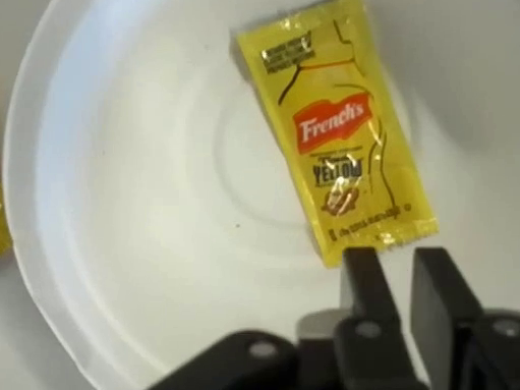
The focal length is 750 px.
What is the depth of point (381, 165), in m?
0.206
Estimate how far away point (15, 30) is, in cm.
21.4
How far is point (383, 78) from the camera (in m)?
0.213
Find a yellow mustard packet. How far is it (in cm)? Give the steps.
Location: (307, 53)
Edges: (295, 12), (388, 246)
Span in the image = sqrt((388 - 295)**2 + (246 - 12)**2) = 252 px
Physical span ~ 7.0 cm
Depth = focal length * physical span / span in the image = 750 * 7.0 / 252 = 20.8 cm
